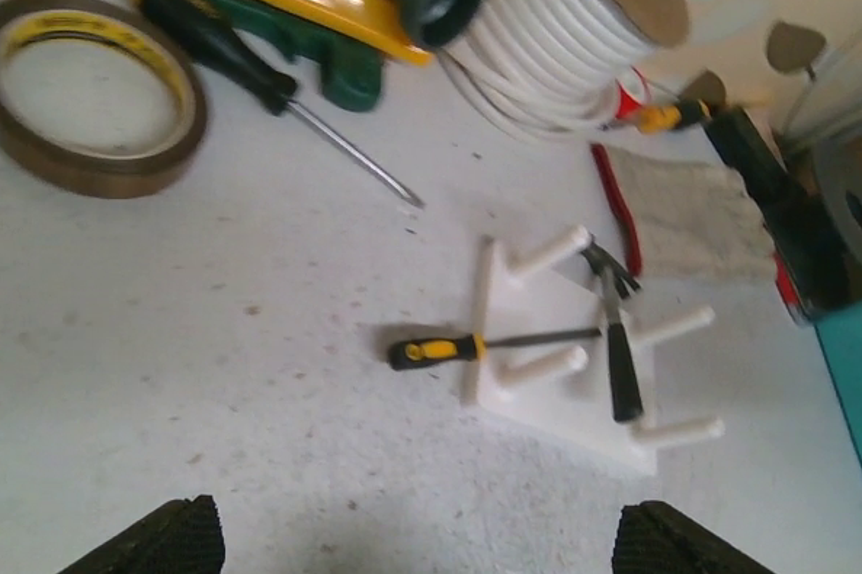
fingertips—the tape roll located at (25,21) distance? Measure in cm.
29.3 cm
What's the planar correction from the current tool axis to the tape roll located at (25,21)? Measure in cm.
18.0 cm left, 9.0 cm up
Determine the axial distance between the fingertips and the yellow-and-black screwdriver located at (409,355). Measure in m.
0.195 m
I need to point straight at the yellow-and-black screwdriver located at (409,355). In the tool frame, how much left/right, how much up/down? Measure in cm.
0.9 cm left, 6.9 cm down
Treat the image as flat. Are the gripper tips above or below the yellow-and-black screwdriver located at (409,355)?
below
